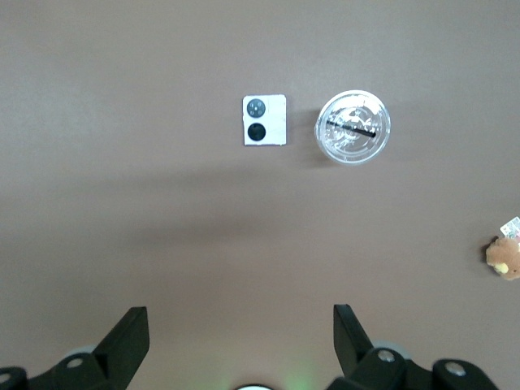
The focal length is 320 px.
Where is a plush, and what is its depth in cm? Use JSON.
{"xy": [502, 253], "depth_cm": 56.6}
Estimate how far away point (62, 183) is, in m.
0.603
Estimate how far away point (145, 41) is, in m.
0.538
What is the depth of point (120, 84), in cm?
55.7
